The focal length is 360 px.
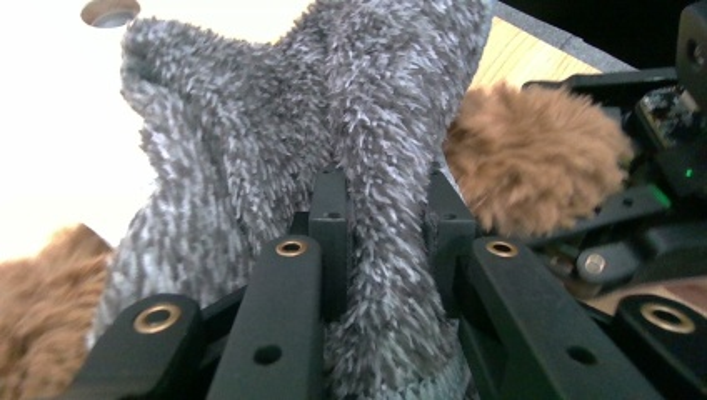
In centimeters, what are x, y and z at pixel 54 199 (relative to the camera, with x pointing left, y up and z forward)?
(19.0, 0.1, 22.8)

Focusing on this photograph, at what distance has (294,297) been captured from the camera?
6.2cm

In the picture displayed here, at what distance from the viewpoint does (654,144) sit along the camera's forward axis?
126 mm

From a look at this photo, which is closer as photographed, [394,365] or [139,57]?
[394,365]

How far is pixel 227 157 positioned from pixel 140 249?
0.04 meters

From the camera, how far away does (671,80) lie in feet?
0.46

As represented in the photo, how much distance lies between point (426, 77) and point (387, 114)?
19mm

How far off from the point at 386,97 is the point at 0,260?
0.25 m

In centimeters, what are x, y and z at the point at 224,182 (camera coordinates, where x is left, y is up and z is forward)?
(3.9, 0.5, 10.9)

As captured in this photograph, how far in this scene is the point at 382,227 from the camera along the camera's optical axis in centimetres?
8.7

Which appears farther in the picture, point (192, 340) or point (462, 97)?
point (462, 97)

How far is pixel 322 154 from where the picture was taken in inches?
4.37

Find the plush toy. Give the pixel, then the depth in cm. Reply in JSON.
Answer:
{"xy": [529, 159], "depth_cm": 12.1}

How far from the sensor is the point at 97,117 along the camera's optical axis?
26.0 centimetres

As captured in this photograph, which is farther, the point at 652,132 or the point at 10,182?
the point at 10,182

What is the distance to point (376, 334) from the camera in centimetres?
7.9

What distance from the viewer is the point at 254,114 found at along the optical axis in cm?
12.2

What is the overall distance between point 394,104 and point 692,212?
10.1cm
